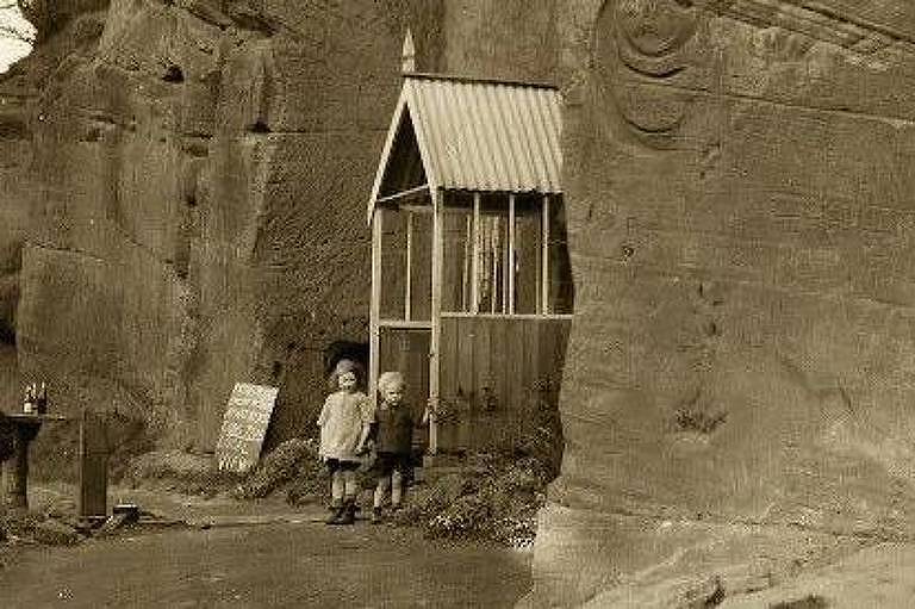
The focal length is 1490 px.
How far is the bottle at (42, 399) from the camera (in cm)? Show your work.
Opposite edges: (42, 381), (42, 414)
Real size ≈ 30.8 cm
Size in the image = 414 − 381 = 33 px
Depth = focal length × real size ÷ size in the image = 1490 × 30.8 ÷ 33 = 1390.7 cm
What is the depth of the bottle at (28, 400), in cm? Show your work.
Opposite edges: (30, 384), (30, 414)
Real size ≈ 29.5 cm
Size in the image = 414 − 384 = 30 px
Depth = focal length × real size ÷ size in the image = 1490 × 29.5 ÷ 30 = 1465.2 cm
